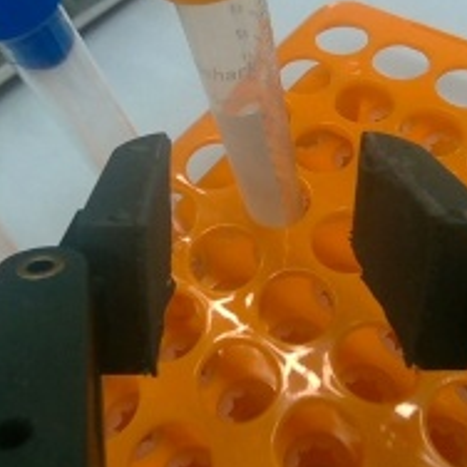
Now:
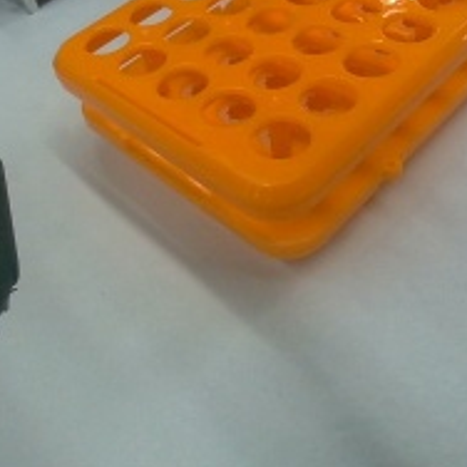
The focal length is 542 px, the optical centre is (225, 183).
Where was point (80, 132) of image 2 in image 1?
out of view
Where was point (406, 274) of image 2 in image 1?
out of view
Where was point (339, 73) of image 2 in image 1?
out of view
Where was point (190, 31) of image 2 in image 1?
out of view
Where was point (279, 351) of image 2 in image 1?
out of view
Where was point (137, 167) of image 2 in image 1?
out of view
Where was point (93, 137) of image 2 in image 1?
out of view
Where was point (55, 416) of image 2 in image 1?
out of view
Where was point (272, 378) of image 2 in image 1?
out of view
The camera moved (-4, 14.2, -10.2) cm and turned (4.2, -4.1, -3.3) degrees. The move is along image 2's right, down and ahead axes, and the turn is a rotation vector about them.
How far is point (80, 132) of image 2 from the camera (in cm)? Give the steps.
Match in image 1: out of view, so can't triangulate
Depth ≈ 25.2 cm
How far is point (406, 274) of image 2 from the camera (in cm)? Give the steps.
Match in image 1: out of view, so can't triangulate
Depth ≈ 18.0 cm
